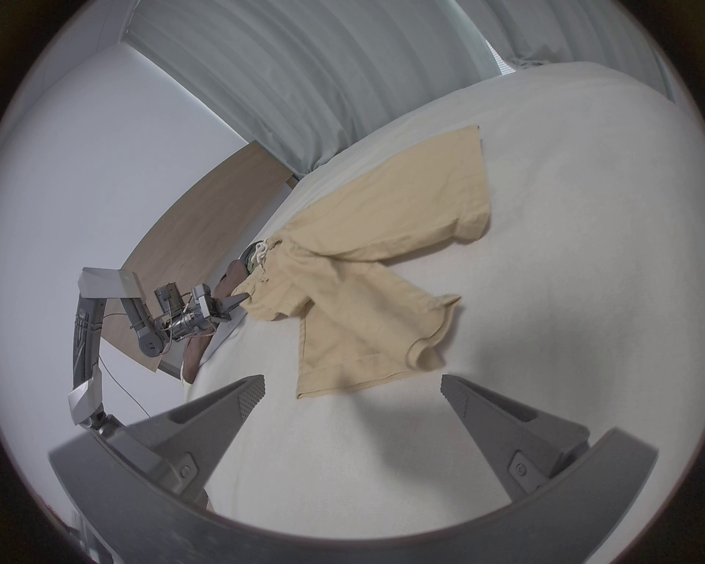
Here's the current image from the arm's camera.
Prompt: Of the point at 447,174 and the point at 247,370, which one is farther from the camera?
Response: the point at 247,370

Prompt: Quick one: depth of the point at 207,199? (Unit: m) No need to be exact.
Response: about 0.85 m

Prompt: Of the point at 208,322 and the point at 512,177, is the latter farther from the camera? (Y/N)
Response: N

